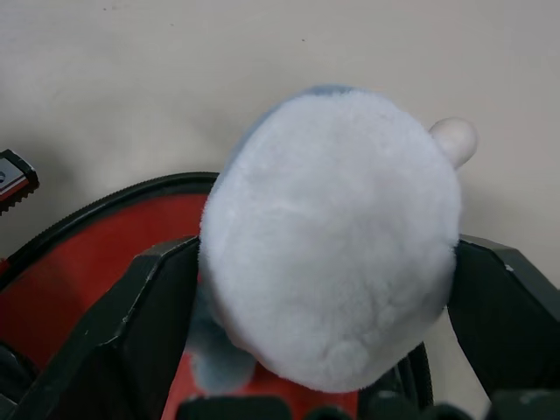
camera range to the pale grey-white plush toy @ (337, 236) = 8cm.
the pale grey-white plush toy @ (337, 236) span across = 6cm.
